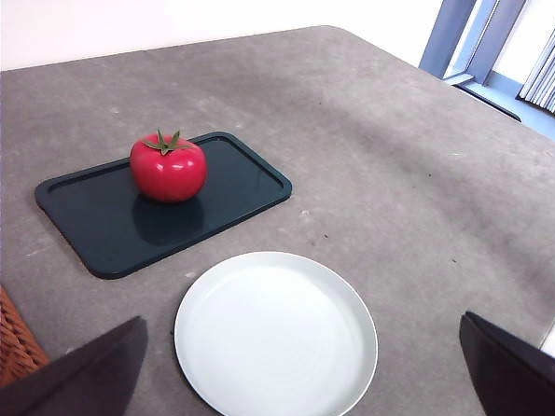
Straight-line range from the fingertips to the tray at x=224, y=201: 42.2cm.
The side-to-side move that centers the gripper on the basket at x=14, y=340 is 19.6cm left.
Measured at the fingertips, my distance to the tomato is 38.2cm.
In the photo, the plate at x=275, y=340 is found to the left of the gripper.
